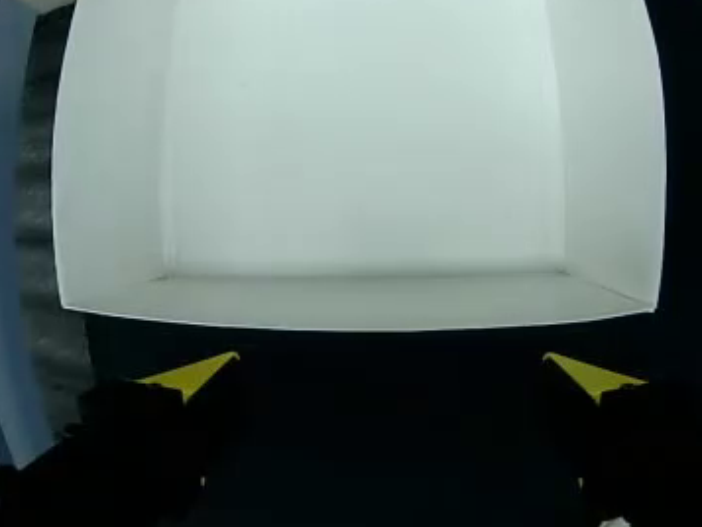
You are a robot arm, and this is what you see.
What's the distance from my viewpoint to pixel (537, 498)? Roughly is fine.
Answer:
~37 centimetres
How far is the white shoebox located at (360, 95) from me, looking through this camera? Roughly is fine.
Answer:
~33 centimetres
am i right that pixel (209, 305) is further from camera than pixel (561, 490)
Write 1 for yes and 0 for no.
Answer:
0
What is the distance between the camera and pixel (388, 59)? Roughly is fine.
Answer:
~32 centimetres
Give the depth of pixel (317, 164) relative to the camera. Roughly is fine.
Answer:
~34 centimetres
